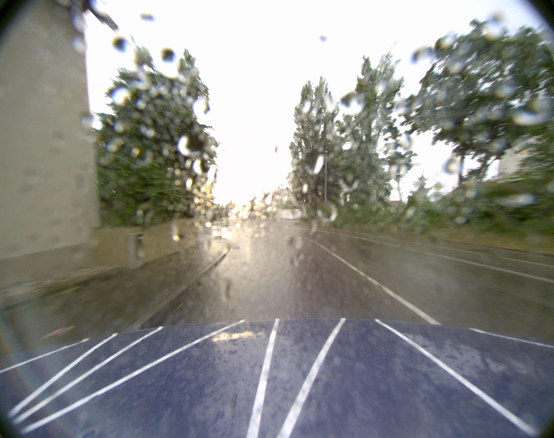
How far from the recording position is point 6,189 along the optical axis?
3.96m

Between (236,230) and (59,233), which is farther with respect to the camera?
(236,230)

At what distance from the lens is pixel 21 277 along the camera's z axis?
4.19m

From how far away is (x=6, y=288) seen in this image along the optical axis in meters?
3.95

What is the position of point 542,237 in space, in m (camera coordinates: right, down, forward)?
(9.63, 0.61, 7.08)

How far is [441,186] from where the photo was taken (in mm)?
10554

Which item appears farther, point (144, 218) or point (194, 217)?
point (194, 217)

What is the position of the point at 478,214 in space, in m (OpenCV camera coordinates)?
(9.95, -0.35, 9.64)

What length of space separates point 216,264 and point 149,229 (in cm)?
265

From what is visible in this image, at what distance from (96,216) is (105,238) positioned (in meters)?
0.84

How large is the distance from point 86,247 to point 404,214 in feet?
56.4

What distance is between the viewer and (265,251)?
984 centimetres

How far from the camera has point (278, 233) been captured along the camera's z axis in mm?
19293

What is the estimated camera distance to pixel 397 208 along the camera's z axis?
607 inches

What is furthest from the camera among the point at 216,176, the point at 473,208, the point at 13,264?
the point at 216,176

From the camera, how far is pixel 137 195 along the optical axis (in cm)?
601

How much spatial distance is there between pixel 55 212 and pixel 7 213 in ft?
2.97

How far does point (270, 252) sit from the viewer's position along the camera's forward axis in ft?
31.2

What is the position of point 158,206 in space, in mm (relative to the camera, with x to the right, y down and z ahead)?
(-4481, -545, 7274)

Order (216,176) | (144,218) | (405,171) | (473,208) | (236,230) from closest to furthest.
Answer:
1. (144,218)
2. (473,208)
3. (216,176)
4. (405,171)
5. (236,230)

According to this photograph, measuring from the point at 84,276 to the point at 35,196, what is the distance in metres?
2.25

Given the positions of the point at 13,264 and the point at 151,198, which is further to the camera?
the point at 151,198

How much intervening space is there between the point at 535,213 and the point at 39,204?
51.4 feet
